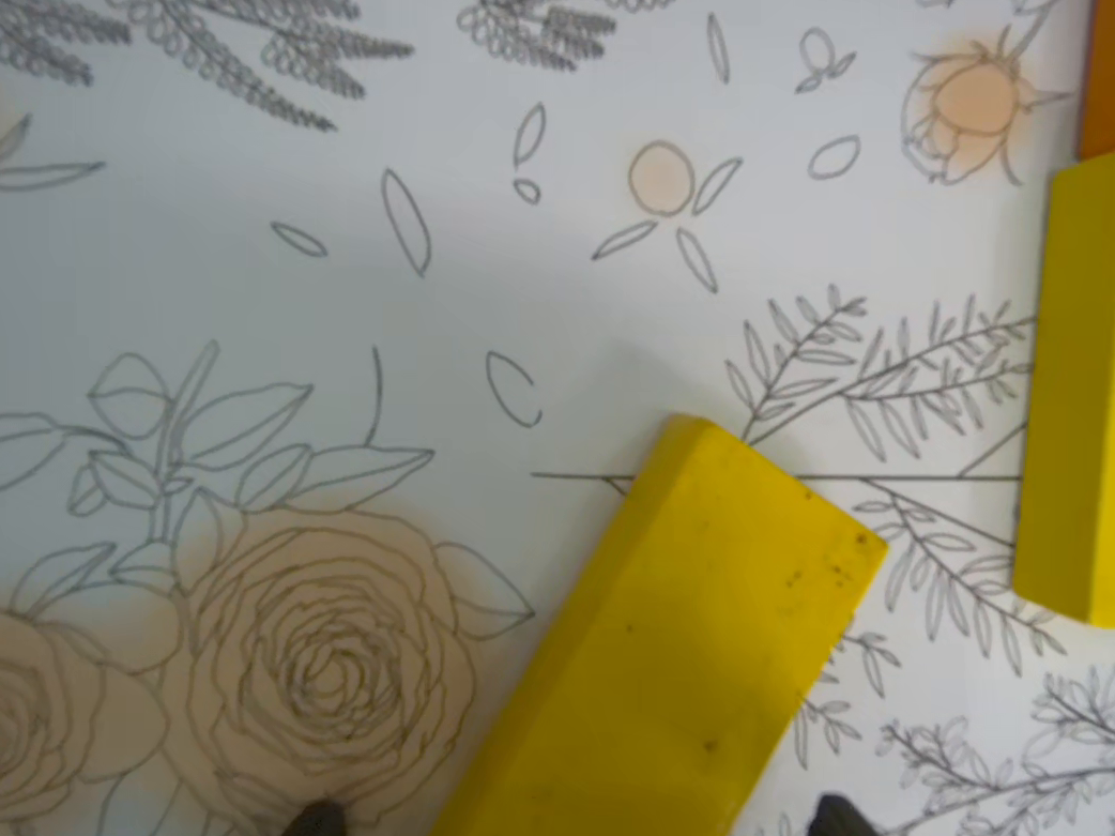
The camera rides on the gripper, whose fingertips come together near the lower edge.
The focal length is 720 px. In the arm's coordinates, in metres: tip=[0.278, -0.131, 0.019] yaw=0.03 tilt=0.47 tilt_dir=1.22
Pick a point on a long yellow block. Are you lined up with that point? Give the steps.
Long yellow block: pixel (640, 711)
Spot straight below the gripper: (565, 835)
Offset right in the image ≈ 0.008 m
Offset up in the image ≈ 0.019 m
Image right, in the arm's axes = (cos(yaw), sin(yaw)) = (cos(0.03), sin(0.03)) = (1.000, 0.030)
Image up, in the arm's axes = (-sin(yaw), cos(yaw)) = (-0.030, 1.000)
Move = offset right * image right + offset up * image up = 0.008 * (1.000, 0.030) + 0.019 * (-0.030, 1.000) = (0.007, 0.019) m
Goal = tip + move = (0.278, -0.131) + (0.007, 0.019) = (0.285, -0.112) m
Distance to move = sqrt(0.007^2 + 0.019^2) = 0.02025 m
Lined up (within 0.02 m)? 0.02025 >= 0.02, so no
